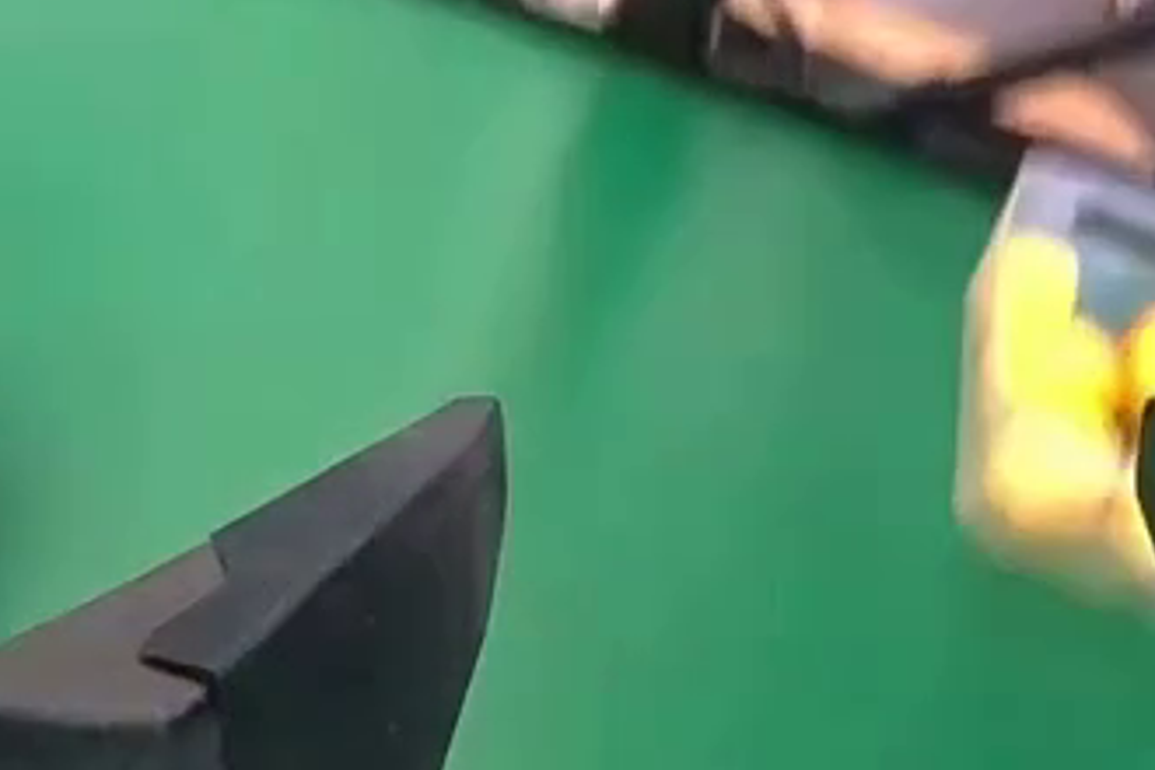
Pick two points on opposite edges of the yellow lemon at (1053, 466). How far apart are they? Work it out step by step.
Actual size: about 5.3 cm
Edges: (1053, 414), (1053, 537)
Size in the image = 537 - 414 = 123 px
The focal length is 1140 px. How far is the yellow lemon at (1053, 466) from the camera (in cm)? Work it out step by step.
Distance from the camera = focal length * actual size / size in the image = 1140 * 5.3 / 123 = 49.1 cm
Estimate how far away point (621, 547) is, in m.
0.427
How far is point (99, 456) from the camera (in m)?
0.386
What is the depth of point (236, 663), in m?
0.061
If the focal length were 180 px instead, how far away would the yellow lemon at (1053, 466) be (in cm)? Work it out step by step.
Distance from the camera = focal length * actual size / size in the image = 180 * 5.3 / 123 = 7.8 cm
